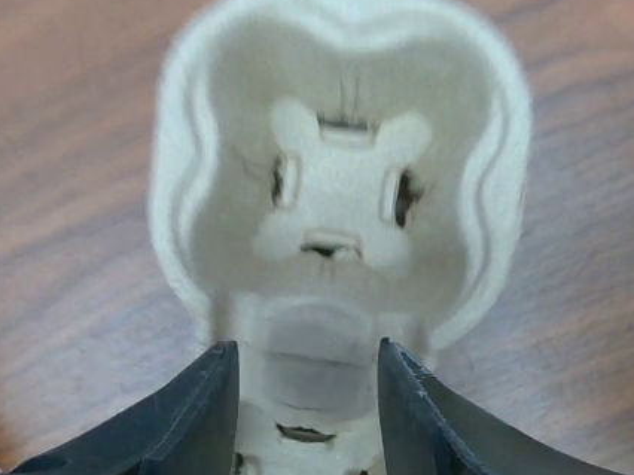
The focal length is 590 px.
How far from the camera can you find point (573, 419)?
0.752 ft

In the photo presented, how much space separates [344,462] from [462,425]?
0.333 ft

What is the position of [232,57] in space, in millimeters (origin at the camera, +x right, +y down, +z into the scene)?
(-23, -49, 163)

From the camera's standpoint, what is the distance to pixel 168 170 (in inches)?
6.13

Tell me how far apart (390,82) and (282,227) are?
53 millimetres

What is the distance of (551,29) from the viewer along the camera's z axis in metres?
0.235

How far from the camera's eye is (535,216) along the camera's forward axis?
23.3 cm

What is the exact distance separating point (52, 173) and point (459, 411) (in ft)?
0.687

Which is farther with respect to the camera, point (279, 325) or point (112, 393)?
point (112, 393)

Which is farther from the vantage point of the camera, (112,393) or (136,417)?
(112,393)

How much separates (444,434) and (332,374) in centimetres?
7.7

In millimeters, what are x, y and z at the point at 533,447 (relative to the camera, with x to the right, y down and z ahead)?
(31, 30, 81)

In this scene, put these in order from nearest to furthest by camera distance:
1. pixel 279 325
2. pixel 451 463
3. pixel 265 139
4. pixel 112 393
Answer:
pixel 451 463 → pixel 279 325 → pixel 265 139 → pixel 112 393

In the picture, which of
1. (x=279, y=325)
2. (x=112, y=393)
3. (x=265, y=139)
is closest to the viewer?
(x=279, y=325)

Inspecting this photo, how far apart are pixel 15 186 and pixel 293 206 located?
0.450 ft

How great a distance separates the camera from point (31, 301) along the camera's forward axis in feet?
0.805

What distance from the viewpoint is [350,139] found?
0.183 meters

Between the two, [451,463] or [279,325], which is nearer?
[451,463]

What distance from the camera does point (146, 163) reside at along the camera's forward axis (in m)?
0.244

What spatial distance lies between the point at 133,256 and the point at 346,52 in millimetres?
128

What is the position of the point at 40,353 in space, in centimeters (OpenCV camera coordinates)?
(-11.8, 4.9, 24.4)

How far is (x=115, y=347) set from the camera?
24.2 cm

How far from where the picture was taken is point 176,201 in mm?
156
